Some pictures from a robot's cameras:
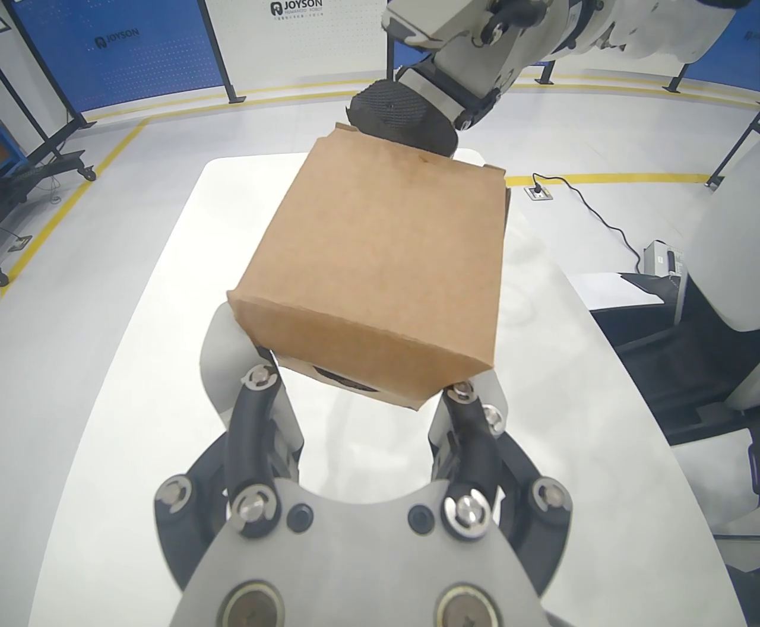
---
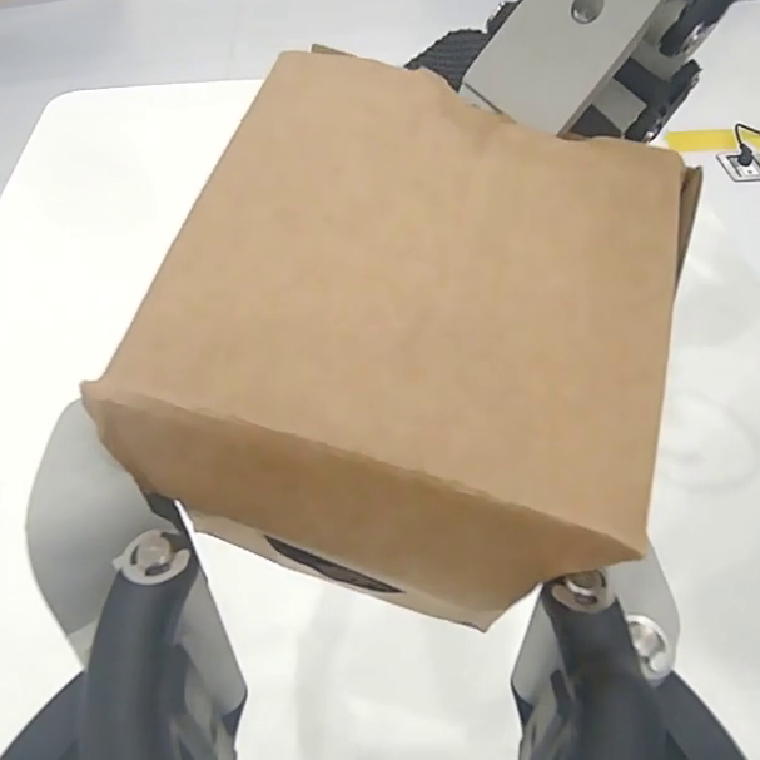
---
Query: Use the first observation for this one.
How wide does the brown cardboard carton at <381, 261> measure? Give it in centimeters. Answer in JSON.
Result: {"value_cm": 8}
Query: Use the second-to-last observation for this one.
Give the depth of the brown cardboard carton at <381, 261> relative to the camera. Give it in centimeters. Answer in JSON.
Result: {"value_cm": 9}
